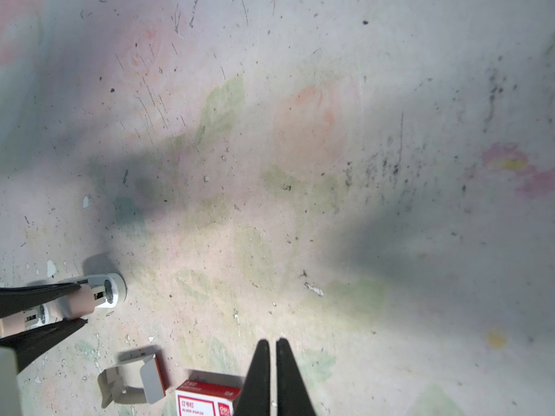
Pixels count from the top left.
Input: Which of these two is further from the camera: pixel (19,118), pixel (273,176)? Answer in a sentence.
Output: In terms of distance to the camera, between pixel (19,118) and pixel (273,176) the larger belongs to pixel (19,118).
Input: Camera-to-pixel (420,181) range, in centimeters? Answer in a sentence.
Output: Measured from the camera, pixel (420,181) is 11.5 centimetres away.
Input: What distance is pixel (204,191) from the camera at, in centimeters? Answer in a sentence.
Output: Pixel (204,191) is at a depth of 16.4 centimetres.
Input: Work out whether pixel (423,148) or pixel (229,192) is the more distant one. Answer in a sentence.
Output: Of pixel (423,148) and pixel (229,192), the one farther from the camera is pixel (229,192).
Input: How far is pixel (261,116) from where the picture was taken, in centimeters? Answer in a sentence.
Output: The camera sees pixel (261,116) at a depth of 14.6 centimetres.
